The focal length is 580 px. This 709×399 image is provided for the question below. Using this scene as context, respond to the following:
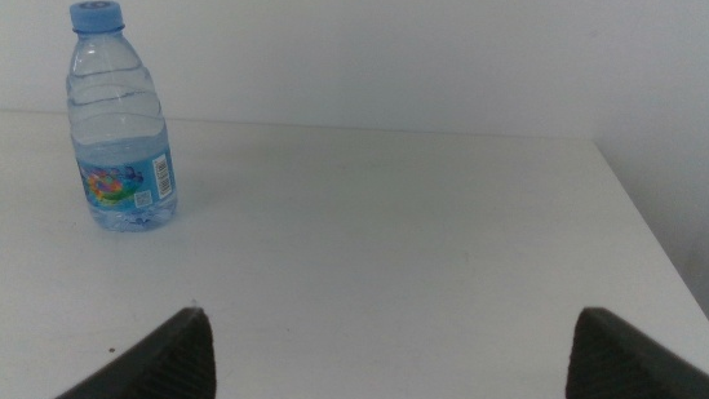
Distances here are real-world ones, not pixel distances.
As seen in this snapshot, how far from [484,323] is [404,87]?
311 mm

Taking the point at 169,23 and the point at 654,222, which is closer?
the point at 169,23

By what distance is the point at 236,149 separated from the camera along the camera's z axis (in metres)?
0.58

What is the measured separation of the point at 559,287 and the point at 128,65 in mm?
332

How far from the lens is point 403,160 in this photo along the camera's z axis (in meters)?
0.57

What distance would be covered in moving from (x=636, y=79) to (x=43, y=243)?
0.56 meters

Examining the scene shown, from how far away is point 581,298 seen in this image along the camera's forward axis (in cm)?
39.1

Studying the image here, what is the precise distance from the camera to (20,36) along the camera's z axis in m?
0.60

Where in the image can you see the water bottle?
(123, 124)

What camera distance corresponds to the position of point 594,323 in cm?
10.8

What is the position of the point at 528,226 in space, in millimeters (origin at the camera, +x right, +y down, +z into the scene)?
(140, 22, 471)

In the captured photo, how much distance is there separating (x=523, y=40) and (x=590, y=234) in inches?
8.58

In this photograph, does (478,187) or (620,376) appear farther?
(478,187)

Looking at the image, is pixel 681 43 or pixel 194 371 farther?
pixel 681 43

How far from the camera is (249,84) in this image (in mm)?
614

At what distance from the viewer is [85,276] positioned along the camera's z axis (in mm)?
397

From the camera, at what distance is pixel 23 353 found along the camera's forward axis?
0.33m

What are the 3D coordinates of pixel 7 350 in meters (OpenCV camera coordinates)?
(-0.199, 0.087, 0.335)
